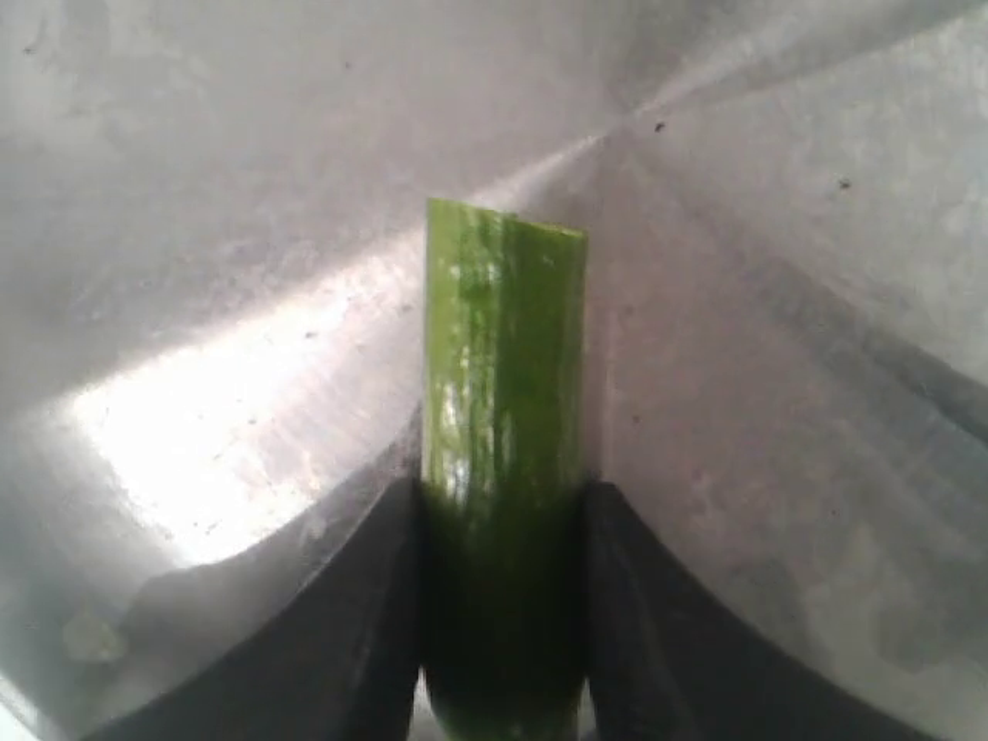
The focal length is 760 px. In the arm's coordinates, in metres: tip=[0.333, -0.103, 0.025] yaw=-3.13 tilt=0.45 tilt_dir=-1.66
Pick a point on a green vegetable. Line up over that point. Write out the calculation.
Green vegetable: at (505, 355)
Spot straight below the gripper: (502, 539)
Offset right in the image ≈ -0.001 m
Offset up in the image ≈ 0.028 m
Image right, in the arm's axes = (cos(yaw), sin(yaw)) = (cos(-3.13), sin(-3.13)) = (-1.000, -0.012)
Image up, in the arm's axes = (-sin(yaw), cos(yaw)) = (0.012, -1.000)
Move = offset right × image right + offset up × image up = -0.001 × (-1.000, -0.012) + 0.028 × (0.012, -1.000) = (0.001, -0.028) m
Target = tip + move = (0.333, -0.103) + (0.001, -0.028) = (0.334, -0.131) m
Distance to move = √(0.001² + (-0.028)²) = 0.028 m
Already lined up (within 0.02 m)? 0.028 ≥ 0.02, so no
